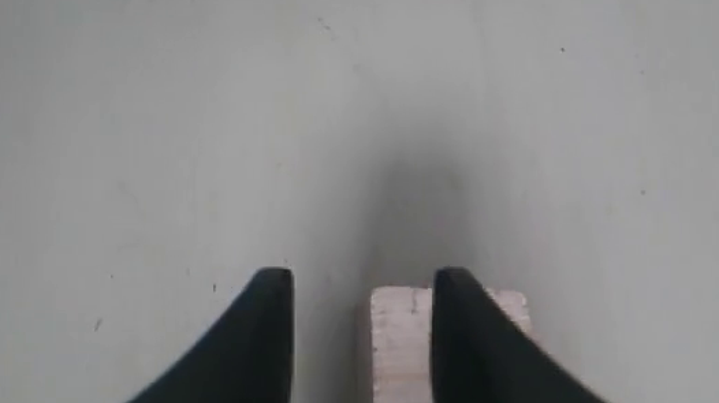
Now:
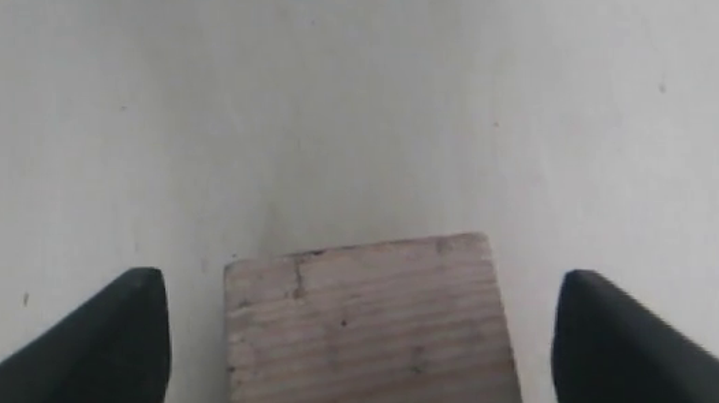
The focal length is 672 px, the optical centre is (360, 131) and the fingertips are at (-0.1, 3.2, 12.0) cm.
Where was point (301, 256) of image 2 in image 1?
[415, 288]
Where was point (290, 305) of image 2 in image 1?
[409, 316]
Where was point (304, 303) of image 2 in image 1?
[417, 317]
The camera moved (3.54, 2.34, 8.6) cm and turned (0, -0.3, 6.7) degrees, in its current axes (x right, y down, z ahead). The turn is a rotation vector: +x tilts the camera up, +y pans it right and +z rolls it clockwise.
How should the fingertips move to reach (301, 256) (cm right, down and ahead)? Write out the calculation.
Match in image 1: (415, 288)
Lens distortion: small
Corrected for the turn = (415, 288) rotated by (0, 0.3, -6.7) degrees = (436, 280)
Disparity in x = 436 - 301 = 135 px
Pixels from centre = 436 - 360 = 76 px
Depth = (focal length × move right - pixels from centre × move ahead) / disparity = (672 × 3.54 - 76 × 8.6) / 135 = (2378.88 - 653.6) / 135 = 1725.28 / 135 = 12.8 cm
Right of the camera = (x - centre x) × depth / focal length = (301 - 360) × 12.8 / 672 = -1.1 cm
Down from the camera = (y - centre y) × depth / focal length = (256 - 131) × 12.8 / 672 = 2.4 cm
Offset = (right, down, depth) - fingertips = (-1.1, 2.4, 12.8) - (-0.1, 3.2, 12.0) = (-1.0, -0.8, 0.8) cm
Is that point where the fingertips would close? maybe
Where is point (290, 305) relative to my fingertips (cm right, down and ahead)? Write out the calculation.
Match in image 1: (409, 316)
Lens distortion: small
Corrected for the turn = (409, 316) rotated by (0, 0.3, -6.7) degrees = (434, 309)
Disparity in x = 434 - 290 = 144 px
Pixels from centre = 434 - 360 = 74 px
Depth = (focal length × move right - pixels from centre × move ahead) / disparity = (672 × 3.54 - 74 × 8.6) / 144 = (2378.88 - 636.4) / 144 = 1742.48 / 144 = 12.1 cm
Right of the camera = (x - centre x) × depth / focal length = (290 - 360) × 12.1 / 672 = -1.3 cm
Down from the camera = (y - centre y) × depth / focal length = (305 - 131) × 12.1 / 672 = 3.1 cm
Offset = (right, down, depth) - fingertips = (-1.3, 3.1, 12.1) - (-0.1, 3.2, 12.0) = (-1.2, -0.1, 0.1) cm
Is that point where the fingertips would close? yes
